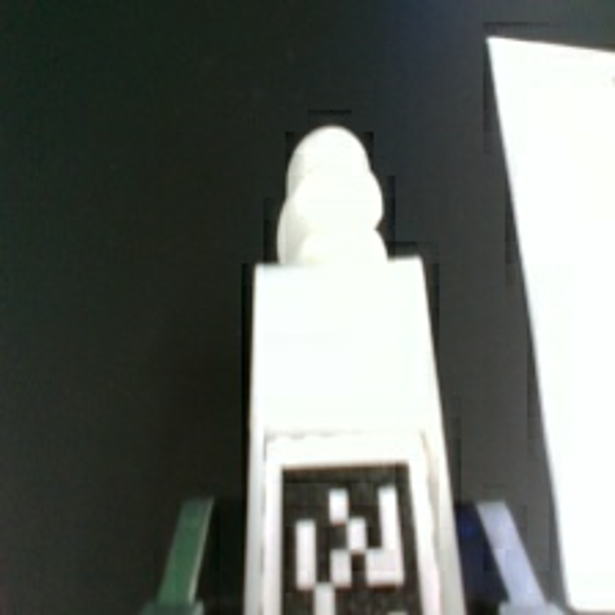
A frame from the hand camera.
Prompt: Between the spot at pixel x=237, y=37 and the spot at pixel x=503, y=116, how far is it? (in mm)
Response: 110 mm

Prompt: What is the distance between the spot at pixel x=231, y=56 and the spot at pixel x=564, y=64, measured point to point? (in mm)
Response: 141 mm

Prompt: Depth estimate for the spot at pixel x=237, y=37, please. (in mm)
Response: 178 mm

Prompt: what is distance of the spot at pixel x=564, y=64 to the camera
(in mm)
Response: 187 mm

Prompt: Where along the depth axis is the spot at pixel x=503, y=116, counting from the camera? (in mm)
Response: 176 mm

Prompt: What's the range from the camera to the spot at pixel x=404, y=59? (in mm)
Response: 181 mm

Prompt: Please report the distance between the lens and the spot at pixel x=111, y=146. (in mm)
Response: 156 mm

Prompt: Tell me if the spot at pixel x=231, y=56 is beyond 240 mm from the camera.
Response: nope

